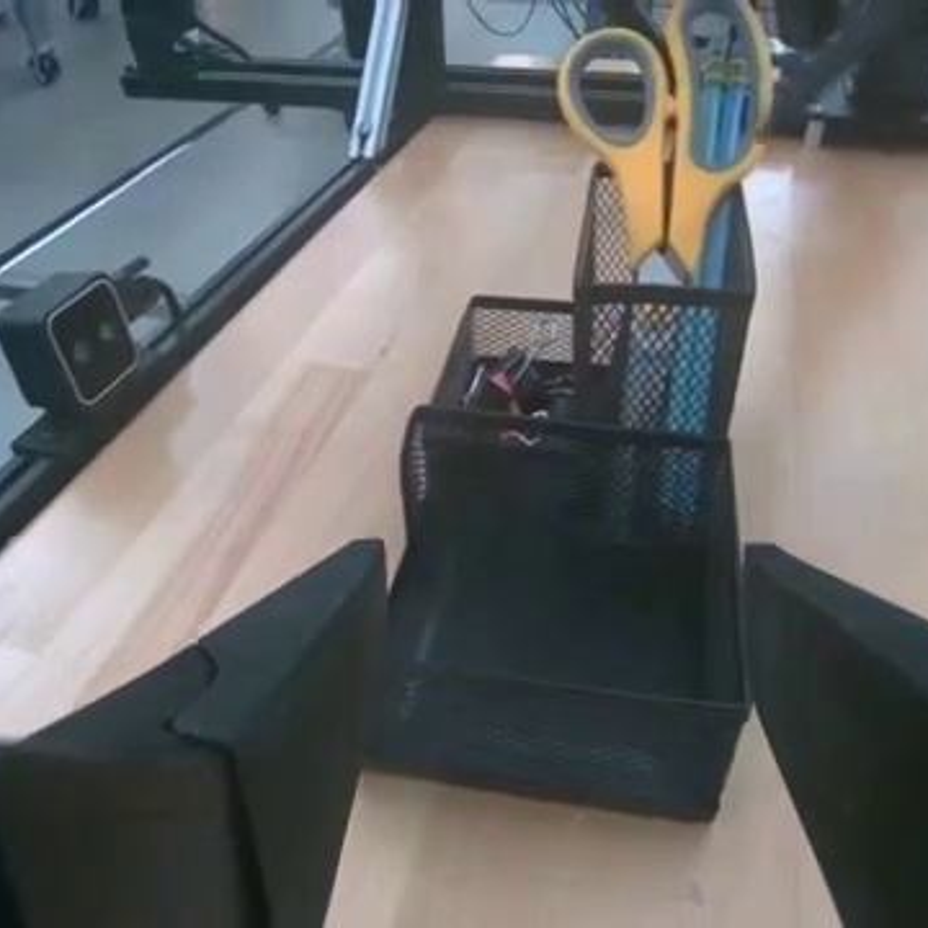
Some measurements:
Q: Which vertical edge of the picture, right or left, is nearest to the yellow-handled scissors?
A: Right
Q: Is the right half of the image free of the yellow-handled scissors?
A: No
